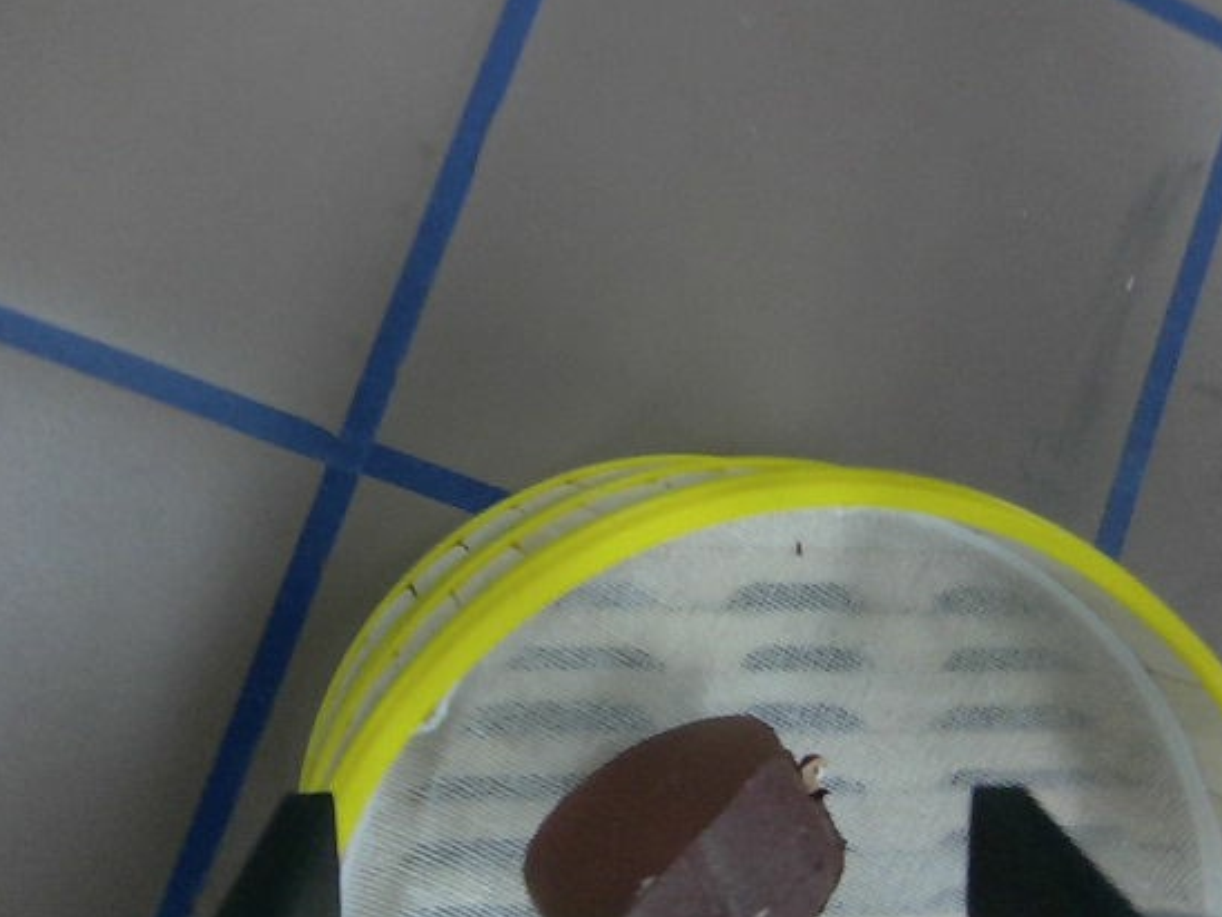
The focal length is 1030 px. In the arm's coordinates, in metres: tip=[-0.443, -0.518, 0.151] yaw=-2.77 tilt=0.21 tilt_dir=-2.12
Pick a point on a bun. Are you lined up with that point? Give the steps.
Bun: at (692, 853)
Where the gripper would land: (569, 711)
Gap right in the image ~ 0.018 m
Gap up in the image ~ -0.020 m
Image right, in the arm's axes = (cos(yaw), sin(yaw)) = (cos(-2.77), sin(-2.77)) = (-0.932, -0.363)
Image up, in the arm's axes = (-sin(yaw), cos(yaw)) = (0.363, -0.932)
Move = gap right * image right + gap up * image up = 0.018 * (-0.932, -0.363) + (-0.020) * (0.363, -0.932) = (-0.024, 0.012) m
Target = tip + move = (-0.443, -0.518) + (-0.024, 0.012) = (-0.467, -0.506) m
Length of the move = sqrt((-0.024)**2 + 0.012**2) = 0.027 m
Lined up (within 0.02 m)? 0.027 >= 0.02, so no
